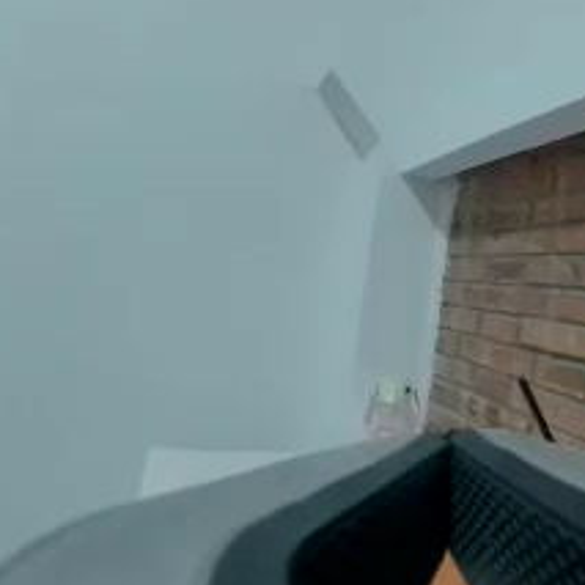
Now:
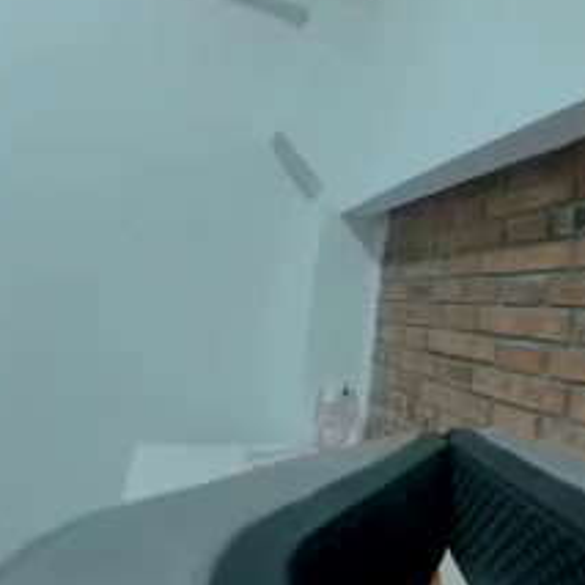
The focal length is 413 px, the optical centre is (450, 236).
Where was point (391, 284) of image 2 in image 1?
[463, 260]
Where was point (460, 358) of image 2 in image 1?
[570, 357]
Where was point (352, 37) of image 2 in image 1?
out of view
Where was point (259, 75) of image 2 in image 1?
[306, 11]
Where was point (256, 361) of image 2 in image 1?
[297, 348]
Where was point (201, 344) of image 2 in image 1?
[231, 327]
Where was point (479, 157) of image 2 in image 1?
out of view
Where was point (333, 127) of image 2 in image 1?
[395, 72]
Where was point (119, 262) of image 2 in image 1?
[133, 225]
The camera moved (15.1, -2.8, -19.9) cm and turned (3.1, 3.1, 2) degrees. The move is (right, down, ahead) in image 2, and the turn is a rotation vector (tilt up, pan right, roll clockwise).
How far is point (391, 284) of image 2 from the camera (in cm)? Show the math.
In image 1: (463, 260)
Lens distortion: small
Without the rotation = (463, 260) rotated by (-3.1, -3.1, -2) degrees = (442, 282)
Disparity in x = 442 − 391 = 51 px
Pixels from centre = 442 − 450 = -8 px
Depth = (focal length × move right − pixels from centre × move ahead) ÷ disparity = (413 × 15.1 − (-8) × (-19.9)) ÷ 51 = (6236.3 − 159.2) ÷ 51 = 6077.1 ÷ 51 = 119.2 cm
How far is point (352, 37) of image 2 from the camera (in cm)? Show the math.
In image 1: out of view, so can't triangulate
Estimated depth ≈ 132.7 cm
